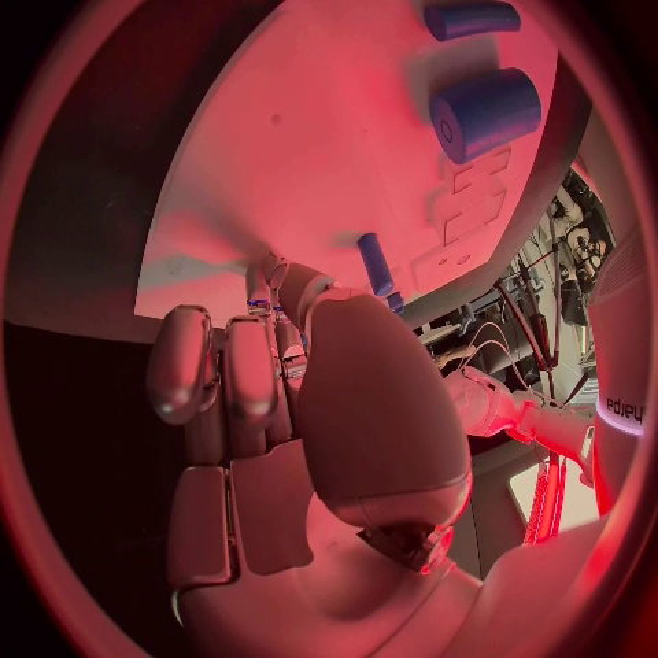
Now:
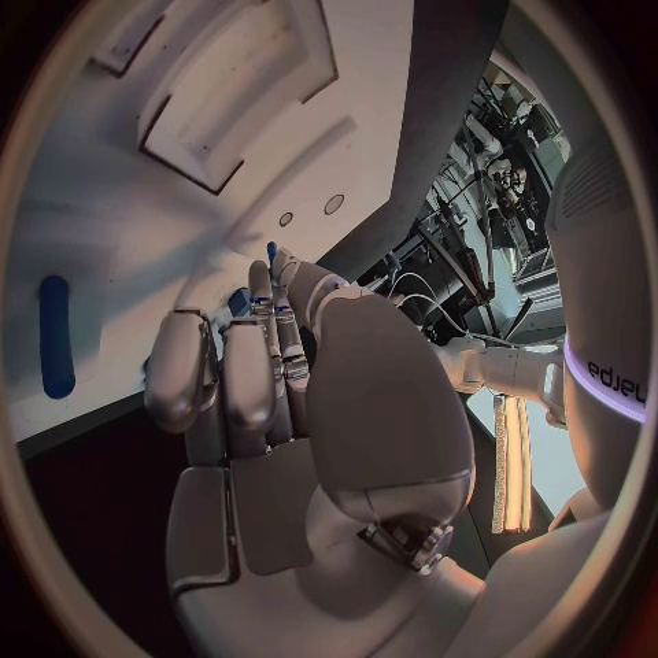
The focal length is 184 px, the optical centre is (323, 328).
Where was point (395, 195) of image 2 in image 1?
[492, 257]
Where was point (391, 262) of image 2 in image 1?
[465, 312]
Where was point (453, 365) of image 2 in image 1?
[512, 412]
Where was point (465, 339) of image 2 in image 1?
[526, 393]
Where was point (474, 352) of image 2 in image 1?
[532, 406]
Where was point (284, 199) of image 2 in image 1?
[448, 252]
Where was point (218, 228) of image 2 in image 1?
[417, 254]
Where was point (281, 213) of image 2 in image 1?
[443, 258]
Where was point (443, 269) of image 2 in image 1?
[516, 329]
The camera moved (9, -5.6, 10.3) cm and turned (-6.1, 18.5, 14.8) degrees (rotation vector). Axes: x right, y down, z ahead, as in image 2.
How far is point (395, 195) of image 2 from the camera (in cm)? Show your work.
In image 1: (492, 257)
Lens distortion: too large to triangulate
Depth ≈ 24.2 cm
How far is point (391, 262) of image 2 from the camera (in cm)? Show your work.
In image 1: (465, 312)
Lens distortion: too large to triangulate
Depth ≈ 131.1 cm
